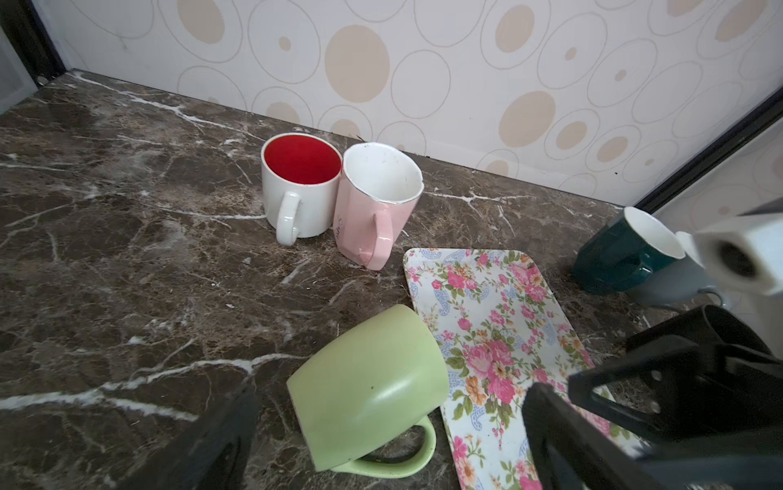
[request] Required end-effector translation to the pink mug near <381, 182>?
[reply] Left by 7 millimeters / up by 6 millimeters / forward by 244 millimeters.
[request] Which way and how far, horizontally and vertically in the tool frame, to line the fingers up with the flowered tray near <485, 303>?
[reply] Right by 123 millimeters / down by 132 millimeters.
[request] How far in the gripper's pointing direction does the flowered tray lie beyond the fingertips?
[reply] 216 millimeters.
